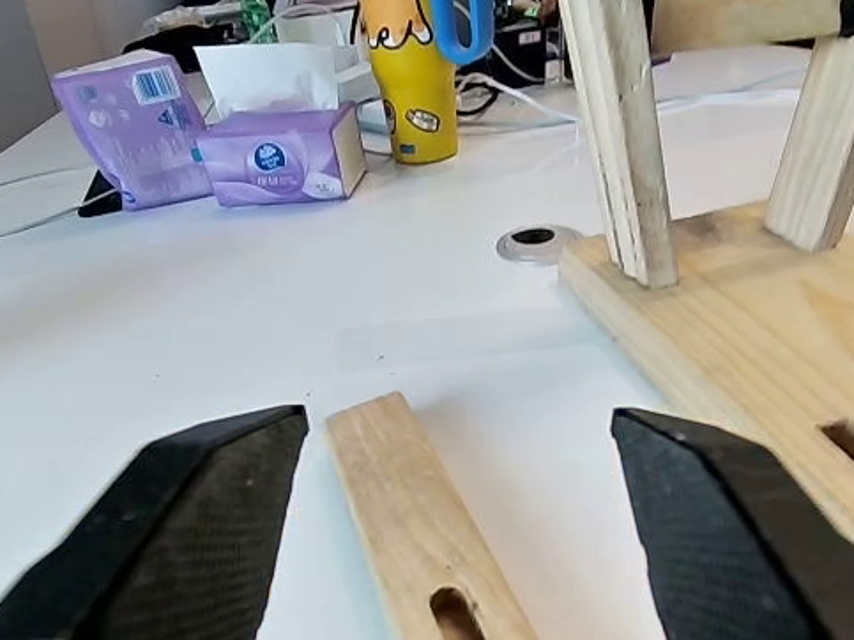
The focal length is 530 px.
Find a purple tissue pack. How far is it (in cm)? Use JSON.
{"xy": [129, 106], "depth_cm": 44.6}
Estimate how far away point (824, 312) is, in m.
0.224
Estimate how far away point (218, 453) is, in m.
0.070
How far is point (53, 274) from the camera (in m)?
0.396
